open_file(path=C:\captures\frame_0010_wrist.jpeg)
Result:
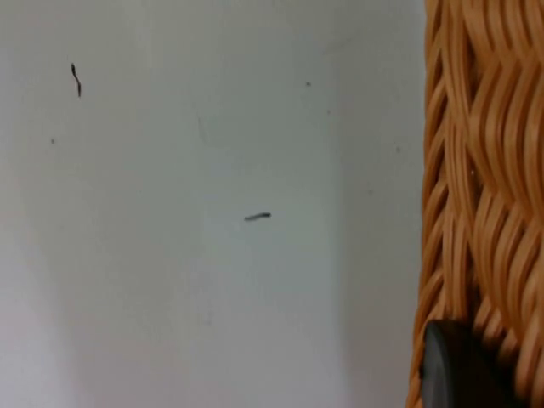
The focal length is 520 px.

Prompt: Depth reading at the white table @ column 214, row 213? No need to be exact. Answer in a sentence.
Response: The white table @ column 214, row 213 has a depth from the camera of 25 cm.

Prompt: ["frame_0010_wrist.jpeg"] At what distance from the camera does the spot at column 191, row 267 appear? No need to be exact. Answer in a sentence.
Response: The image puts the spot at column 191, row 267 at a depth of 25 cm.

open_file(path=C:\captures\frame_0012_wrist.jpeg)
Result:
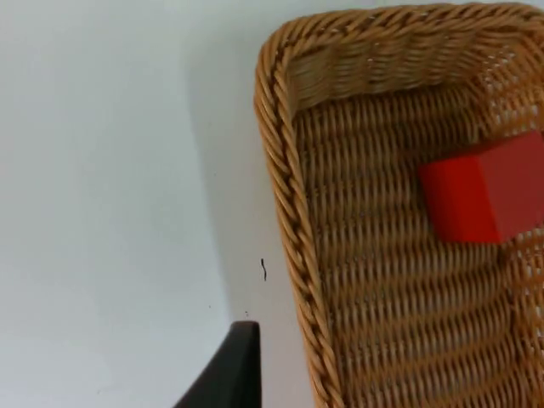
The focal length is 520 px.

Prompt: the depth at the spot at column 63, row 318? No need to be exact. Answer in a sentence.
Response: The spot at column 63, row 318 has a depth from the camera of 28 cm.

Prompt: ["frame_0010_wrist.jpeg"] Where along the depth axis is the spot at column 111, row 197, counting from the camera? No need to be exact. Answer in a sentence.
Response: The image puts the spot at column 111, row 197 at a depth of 24 cm.

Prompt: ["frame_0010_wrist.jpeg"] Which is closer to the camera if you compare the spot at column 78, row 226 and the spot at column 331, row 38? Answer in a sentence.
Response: Of the spot at column 78, row 226 and the spot at column 331, row 38, the shallower in depth is the spot at column 78, row 226.

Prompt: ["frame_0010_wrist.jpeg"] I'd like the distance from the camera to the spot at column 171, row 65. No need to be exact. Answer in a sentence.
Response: The spot at column 171, row 65 lies at roughly 24 cm from the camera.

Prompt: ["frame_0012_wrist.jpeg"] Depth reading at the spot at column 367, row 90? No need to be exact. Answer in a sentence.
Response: The camera sees the spot at column 367, row 90 at a depth of 31 cm.

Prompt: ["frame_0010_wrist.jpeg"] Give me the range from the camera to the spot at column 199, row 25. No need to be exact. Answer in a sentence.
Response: The distance from the camera to the spot at column 199, row 25 is 24 cm.

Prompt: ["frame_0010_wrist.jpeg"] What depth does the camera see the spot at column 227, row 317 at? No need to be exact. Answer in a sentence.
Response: Relative to the camera, the spot at column 227, row 317 sits at a depth of 26 cm.

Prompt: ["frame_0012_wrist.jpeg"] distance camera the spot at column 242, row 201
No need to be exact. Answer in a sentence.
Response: The range from the camera to the spot at column 242, row 201 is 31 cm.

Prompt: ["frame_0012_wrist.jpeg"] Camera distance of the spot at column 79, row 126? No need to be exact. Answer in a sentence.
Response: Judging by eye, the spot at column 79, row 126 is 28 cm from the camera.

